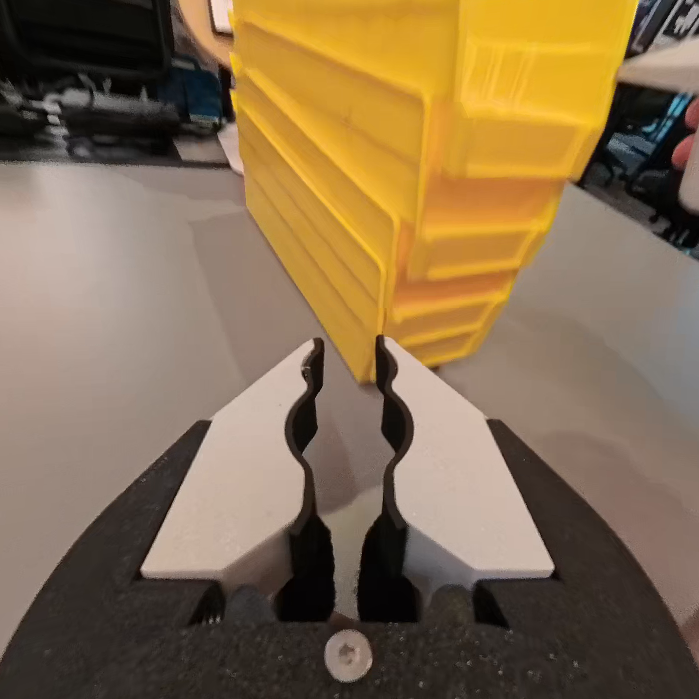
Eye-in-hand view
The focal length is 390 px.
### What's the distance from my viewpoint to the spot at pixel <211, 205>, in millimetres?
The camera is 435 mm from the spot at pixel <211, 205>.

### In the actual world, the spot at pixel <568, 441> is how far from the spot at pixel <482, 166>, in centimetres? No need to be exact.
Straight line: 21 cm.

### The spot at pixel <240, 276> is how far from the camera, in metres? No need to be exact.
It's about 0.36 m away.

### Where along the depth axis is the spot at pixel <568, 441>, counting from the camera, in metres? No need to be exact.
That's 0.29 m.

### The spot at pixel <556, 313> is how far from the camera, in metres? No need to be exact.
About 0.42 m.

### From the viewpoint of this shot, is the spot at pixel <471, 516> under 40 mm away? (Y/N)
N

